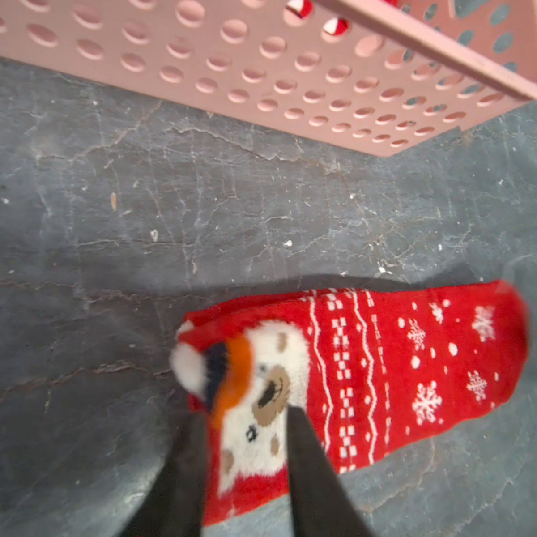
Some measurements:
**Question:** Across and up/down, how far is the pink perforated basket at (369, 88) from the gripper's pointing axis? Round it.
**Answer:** 5 cm to the right / 9 cm up

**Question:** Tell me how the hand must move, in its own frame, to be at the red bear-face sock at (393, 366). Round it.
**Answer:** 8 cm to the right / 4 cm down / 6 cm forward

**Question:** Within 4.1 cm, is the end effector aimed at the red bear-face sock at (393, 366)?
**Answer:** no

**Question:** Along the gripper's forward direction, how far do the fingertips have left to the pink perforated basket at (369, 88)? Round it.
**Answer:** ~8 cm

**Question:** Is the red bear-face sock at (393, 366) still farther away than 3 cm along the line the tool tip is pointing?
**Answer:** yes

